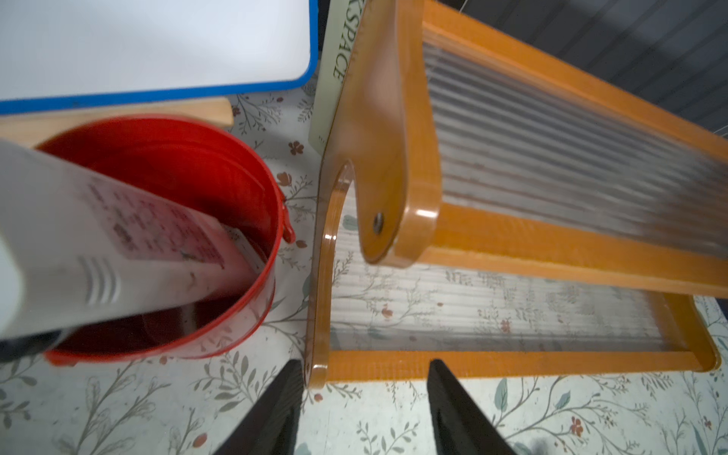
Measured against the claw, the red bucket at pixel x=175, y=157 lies left.
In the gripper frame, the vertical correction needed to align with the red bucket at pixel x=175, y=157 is 0.06 m up.
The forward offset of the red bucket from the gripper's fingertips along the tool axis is 0.07 m.
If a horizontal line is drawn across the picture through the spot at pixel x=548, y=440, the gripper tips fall above it.
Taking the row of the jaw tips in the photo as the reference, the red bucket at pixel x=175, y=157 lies above it.
